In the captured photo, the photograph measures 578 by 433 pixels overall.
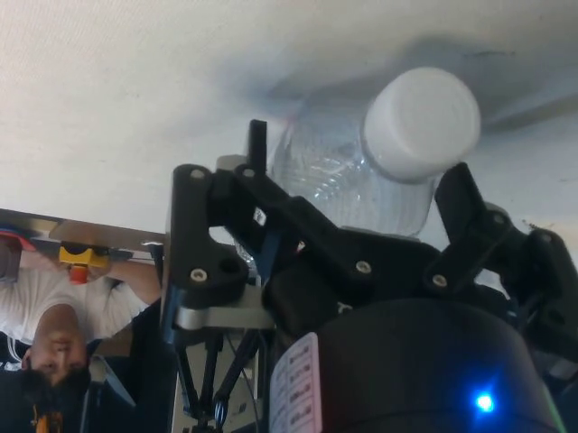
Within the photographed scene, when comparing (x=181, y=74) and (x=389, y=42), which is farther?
(x=181, y=74)

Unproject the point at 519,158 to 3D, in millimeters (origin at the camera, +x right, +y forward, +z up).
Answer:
(124, 300, 37)

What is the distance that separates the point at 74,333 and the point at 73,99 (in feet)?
5.286

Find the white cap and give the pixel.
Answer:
(424, 122)

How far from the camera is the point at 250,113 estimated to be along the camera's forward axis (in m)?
0.266

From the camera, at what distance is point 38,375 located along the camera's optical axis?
5.674 feet

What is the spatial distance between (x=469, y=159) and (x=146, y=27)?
0.188 metres

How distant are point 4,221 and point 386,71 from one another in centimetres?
108.3

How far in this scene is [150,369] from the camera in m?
3.257

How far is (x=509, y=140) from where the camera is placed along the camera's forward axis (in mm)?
274

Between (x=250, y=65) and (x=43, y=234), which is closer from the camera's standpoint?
(x=250, y=65)

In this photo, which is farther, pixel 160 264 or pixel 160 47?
pixel 160 264

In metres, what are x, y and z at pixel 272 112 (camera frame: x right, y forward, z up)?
(-0.009, 0.263, 0.055)

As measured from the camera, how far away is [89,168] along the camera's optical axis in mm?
397

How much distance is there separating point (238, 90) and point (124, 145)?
4.84 inches

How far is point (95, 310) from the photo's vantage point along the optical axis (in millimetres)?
1824

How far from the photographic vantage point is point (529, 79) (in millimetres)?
211

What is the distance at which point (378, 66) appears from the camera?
0.688ft
